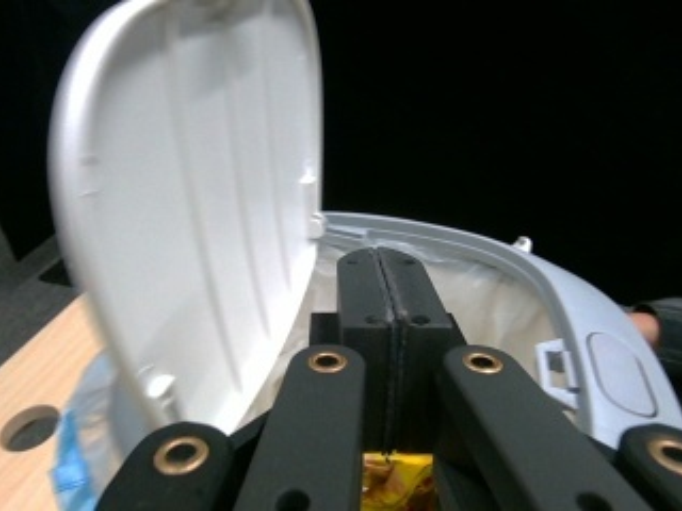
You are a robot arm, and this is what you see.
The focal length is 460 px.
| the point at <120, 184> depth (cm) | 10.5 |
